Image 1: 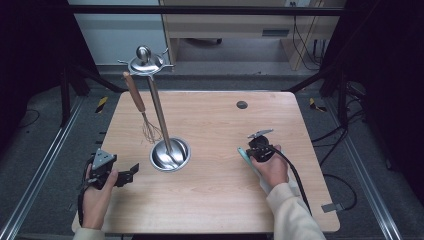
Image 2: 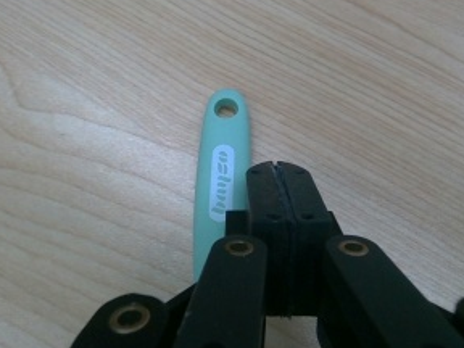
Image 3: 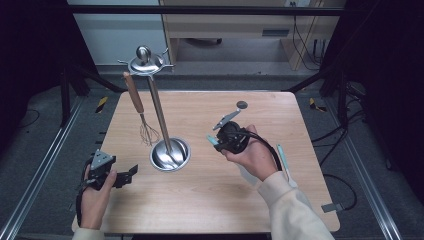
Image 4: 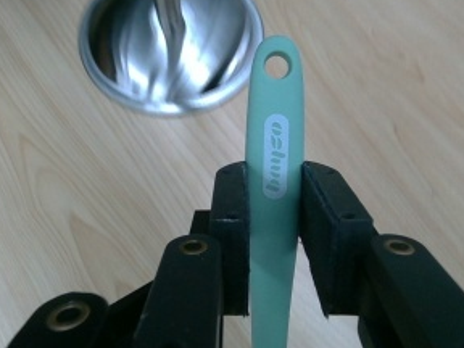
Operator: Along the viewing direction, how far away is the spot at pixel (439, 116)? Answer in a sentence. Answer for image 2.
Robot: It's about 12.1 cm away.
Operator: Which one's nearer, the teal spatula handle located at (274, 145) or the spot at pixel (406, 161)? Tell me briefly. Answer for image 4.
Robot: Going with the teal spatula handle located at (274, 145).
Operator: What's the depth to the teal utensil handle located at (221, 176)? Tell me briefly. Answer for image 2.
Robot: 10.5 cm, roughly.
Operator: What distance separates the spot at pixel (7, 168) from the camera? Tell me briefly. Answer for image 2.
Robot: Estimated at 12.1 cm.
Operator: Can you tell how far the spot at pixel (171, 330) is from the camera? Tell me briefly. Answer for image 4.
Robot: Close to 5.1 cm.
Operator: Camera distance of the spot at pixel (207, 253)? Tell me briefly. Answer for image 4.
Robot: Around 6.8 cm.
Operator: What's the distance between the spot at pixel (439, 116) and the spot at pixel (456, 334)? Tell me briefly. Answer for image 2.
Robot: 9.4 cm or so.
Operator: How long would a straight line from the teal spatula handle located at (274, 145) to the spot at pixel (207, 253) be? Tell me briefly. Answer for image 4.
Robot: approx 3.9 cm
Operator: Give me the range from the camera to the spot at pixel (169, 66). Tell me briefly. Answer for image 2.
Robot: Maybe 13.1 cm.
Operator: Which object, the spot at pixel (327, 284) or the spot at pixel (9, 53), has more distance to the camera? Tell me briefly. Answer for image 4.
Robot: Farther: the spot at pixel (9, 53)
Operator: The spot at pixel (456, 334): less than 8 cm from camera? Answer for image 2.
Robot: yes
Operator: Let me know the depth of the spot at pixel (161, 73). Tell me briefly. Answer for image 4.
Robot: Approximately 26.7 cm.
